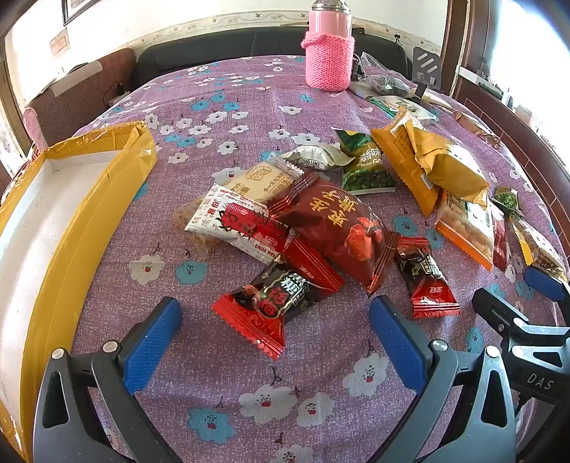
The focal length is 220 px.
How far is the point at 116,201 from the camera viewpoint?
13.3cm

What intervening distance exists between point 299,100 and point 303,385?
0.305m

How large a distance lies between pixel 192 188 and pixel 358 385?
17.5cm

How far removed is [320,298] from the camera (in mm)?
112

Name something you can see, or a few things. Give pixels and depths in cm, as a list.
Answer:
- yellow box (87, 221): 10.2 cm
- white-and-red packet (232, 224): 11.7 cm
- red-and-black candy packet (273, 304): 9.8 cm
- large dark red packet (337, 228): 10.9 cm
- dark sofa (214, 51): 99.2 cm
- purple flowered tablecloth (250, 105): 24.5 cm

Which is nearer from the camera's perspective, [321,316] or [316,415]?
[316,415]

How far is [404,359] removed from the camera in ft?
0.226

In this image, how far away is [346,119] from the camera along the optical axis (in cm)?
23.5

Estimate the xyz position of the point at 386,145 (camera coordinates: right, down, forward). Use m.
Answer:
(0.075, -0.063, 0.145)

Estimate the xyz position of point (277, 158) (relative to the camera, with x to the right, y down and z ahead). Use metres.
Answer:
(-0.005, -0.058, 0.171)

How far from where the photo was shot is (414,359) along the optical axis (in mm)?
62

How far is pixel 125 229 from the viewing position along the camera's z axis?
13.9 centimetres

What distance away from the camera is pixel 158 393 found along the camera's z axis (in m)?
0.077

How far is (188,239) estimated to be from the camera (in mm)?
136

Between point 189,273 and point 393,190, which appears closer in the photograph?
point 189,273

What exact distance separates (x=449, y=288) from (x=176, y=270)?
0.166 meters

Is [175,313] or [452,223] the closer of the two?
[175,313]

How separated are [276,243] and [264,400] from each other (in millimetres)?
83
